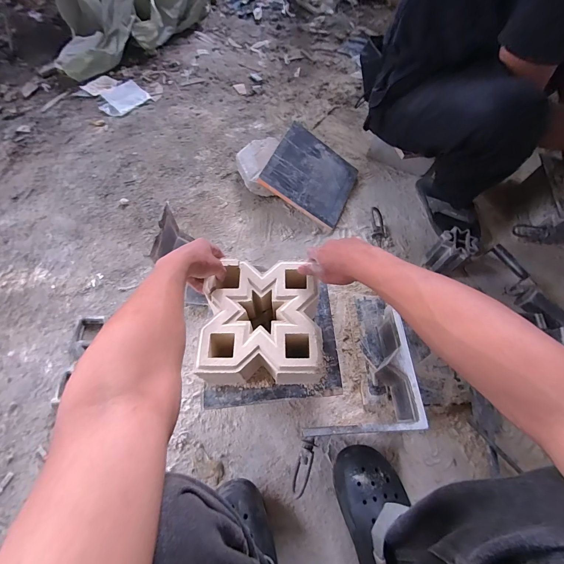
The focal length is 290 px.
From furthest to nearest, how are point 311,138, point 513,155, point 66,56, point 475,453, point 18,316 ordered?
point 66,56, point 311,138, point 18,316, point 475,453, point 513,155

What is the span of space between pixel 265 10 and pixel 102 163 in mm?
1149

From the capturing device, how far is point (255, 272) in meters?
0.529

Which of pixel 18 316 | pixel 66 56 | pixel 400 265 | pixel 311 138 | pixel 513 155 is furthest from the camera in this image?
pixel 66 56

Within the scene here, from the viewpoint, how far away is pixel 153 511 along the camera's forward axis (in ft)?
0.542

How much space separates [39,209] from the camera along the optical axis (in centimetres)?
84.4

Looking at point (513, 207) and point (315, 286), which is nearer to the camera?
point (315, 286)

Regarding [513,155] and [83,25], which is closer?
[513,155]

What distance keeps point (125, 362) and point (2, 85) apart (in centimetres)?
151.6

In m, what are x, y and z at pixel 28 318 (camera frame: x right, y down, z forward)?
(-0.599, 0.086, 0.697)

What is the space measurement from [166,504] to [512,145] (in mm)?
655

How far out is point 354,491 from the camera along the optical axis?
51.2 cm

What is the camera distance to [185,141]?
97.0 cm

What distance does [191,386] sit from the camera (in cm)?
64.5

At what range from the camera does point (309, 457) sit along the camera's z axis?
52.5 centimetres

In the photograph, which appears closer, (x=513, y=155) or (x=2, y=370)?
(x=513, y=155)

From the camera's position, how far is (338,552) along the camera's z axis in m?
0.521

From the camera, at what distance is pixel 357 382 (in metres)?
0.653

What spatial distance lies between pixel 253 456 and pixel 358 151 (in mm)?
939

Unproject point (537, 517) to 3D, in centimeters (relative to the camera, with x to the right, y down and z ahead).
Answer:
(17.2, 15.8, 19.8)

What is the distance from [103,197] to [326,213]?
2.141 feet

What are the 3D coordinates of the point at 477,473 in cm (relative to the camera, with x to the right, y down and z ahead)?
(38.9, 38.2, 58.8)

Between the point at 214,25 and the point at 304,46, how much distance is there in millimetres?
426
